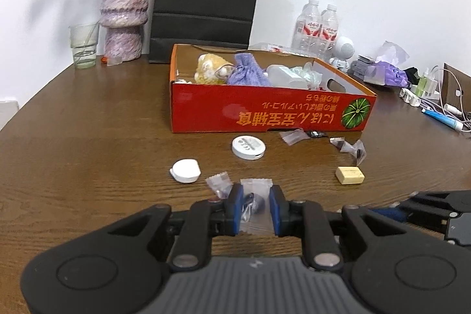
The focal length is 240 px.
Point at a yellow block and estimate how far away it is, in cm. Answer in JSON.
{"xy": [350, 175], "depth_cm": 27.4}
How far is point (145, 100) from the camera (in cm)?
37.6
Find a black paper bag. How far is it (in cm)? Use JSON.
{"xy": [207, 1], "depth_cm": 52.6}
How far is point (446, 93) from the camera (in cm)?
86.1
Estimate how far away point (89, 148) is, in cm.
24.5
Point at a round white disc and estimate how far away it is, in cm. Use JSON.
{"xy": [248, 146], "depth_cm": 29.5}
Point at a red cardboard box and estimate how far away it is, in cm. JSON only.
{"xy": [272, 111], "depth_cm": 33.3}
